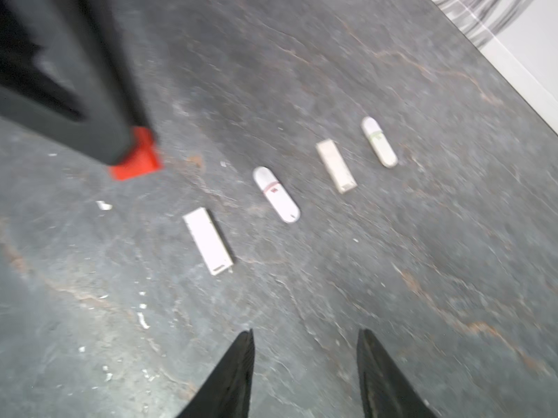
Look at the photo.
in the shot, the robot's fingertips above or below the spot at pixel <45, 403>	above
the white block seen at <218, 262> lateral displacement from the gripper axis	8 centimeters to the left
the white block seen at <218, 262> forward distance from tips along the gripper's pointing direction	10 centimeters
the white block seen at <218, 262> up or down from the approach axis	down
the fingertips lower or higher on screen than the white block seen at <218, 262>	lower
